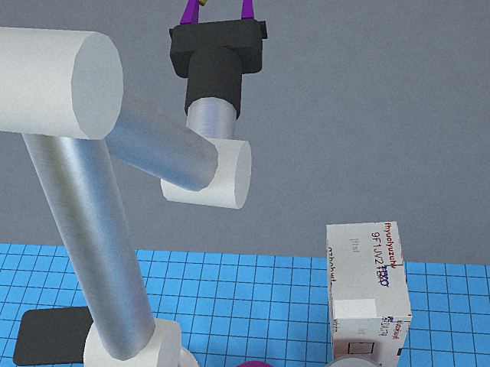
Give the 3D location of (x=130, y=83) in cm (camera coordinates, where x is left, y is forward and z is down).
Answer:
(41.8, 204.5, -36.5)

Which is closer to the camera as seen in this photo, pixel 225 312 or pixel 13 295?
pixel 225 312

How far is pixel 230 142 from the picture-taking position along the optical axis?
0.510m

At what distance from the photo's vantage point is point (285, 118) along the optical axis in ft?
6.093

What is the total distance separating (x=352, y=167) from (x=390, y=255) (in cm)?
121.0

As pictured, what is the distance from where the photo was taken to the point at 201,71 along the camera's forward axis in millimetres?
561

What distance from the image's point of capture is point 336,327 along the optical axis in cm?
51.3

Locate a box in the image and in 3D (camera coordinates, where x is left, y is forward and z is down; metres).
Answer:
[367, 291], at (-0.110, 0.506, 0.098)

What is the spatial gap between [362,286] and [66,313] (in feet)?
1.249

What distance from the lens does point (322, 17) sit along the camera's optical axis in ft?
6.951

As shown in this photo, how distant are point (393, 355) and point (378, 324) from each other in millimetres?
92

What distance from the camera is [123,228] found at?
1.357 feet

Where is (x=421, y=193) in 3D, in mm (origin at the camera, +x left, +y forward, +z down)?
(-513, 1628, 28)

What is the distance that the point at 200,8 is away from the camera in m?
2.240

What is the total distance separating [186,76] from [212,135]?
0.130m

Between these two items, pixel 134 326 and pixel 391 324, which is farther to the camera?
pixel 391 324

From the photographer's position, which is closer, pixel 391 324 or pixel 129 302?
pixel 129 302

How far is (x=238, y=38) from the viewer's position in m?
0.585
